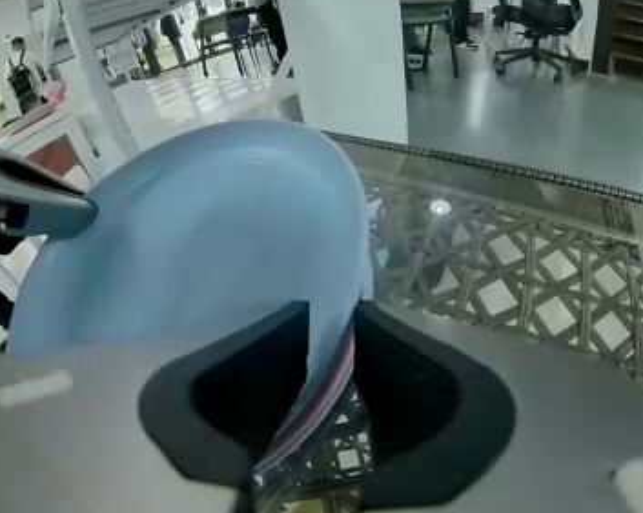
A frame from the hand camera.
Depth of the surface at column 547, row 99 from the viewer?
About 1.042 m.
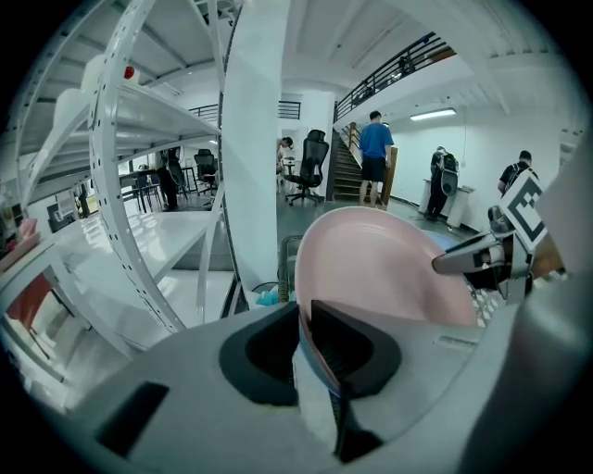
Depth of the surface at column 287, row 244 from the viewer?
About 0.339 m.
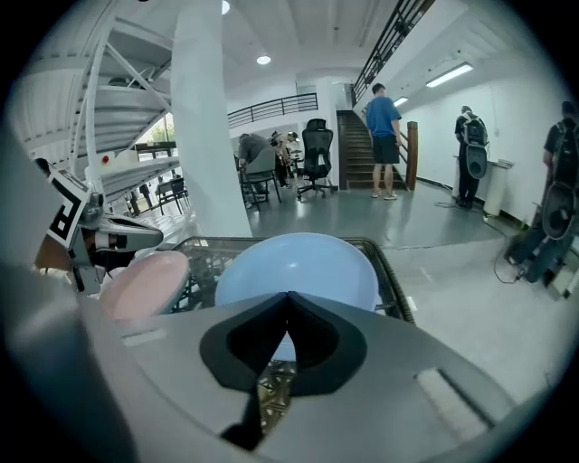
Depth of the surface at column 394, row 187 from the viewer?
About 2.211 m.
